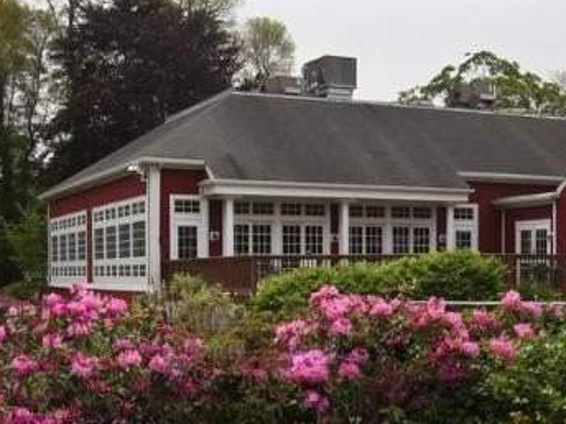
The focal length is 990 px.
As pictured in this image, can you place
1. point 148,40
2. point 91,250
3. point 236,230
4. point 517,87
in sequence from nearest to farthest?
point 236,230, point 91,250, point 148,40, point 517,87

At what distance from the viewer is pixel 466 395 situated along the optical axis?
220 inches

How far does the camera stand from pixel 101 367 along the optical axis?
5012 mm

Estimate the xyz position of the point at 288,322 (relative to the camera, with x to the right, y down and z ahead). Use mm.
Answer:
(36, 680, 6032)

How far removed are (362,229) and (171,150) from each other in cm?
538

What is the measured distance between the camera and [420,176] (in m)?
26.3

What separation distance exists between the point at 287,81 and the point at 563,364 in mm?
26792

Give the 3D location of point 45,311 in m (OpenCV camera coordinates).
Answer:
(-1.38, 0.58, 5.78)

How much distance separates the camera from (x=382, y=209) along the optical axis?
26.1m

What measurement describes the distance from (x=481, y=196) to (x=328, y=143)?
4.72m

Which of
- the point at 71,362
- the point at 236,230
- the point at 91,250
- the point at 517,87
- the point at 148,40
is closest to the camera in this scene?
the point at 71,362

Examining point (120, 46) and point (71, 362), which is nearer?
point (71, 362)

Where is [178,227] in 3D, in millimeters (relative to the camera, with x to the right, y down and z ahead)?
(-2491, 387, 23873)

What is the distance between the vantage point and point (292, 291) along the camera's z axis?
1639cm

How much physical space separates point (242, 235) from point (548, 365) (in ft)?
63.3

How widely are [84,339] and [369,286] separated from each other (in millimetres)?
11360

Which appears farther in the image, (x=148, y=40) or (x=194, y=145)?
(x=148, y=40)

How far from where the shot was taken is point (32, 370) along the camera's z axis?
5.01 meters

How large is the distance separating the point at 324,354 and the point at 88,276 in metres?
24.8

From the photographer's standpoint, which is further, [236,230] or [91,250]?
[91,250]

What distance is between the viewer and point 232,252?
79.1ft

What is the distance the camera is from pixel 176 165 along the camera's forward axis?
23621 mm

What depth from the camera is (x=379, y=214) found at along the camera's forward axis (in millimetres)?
26046
